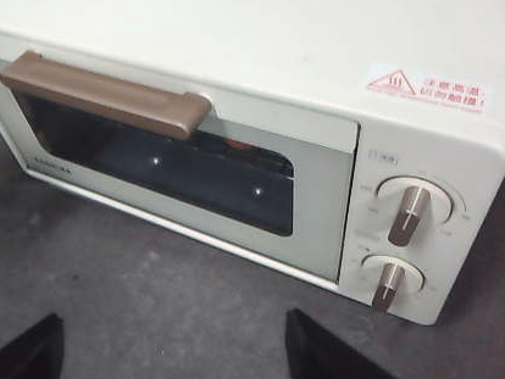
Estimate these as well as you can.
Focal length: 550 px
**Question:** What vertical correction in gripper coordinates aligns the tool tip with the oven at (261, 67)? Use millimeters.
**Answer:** Go 32 mm up.

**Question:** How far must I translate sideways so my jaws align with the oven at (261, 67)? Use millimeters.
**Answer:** About 45 mm right, I think.

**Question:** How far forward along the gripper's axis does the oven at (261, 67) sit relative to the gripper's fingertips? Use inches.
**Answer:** Around 7.3 in to go.

